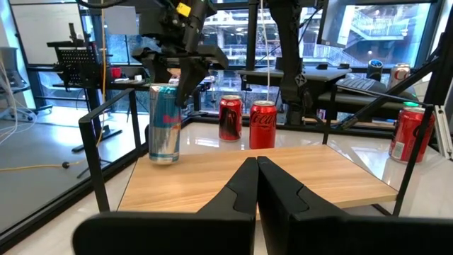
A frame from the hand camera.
Determine the length of the slim silver-and-blue beverage can. (Unit: centimetres)
13.5
Does the slim silver-and-blue beverage can measure less than 4 cm from side to side?
no
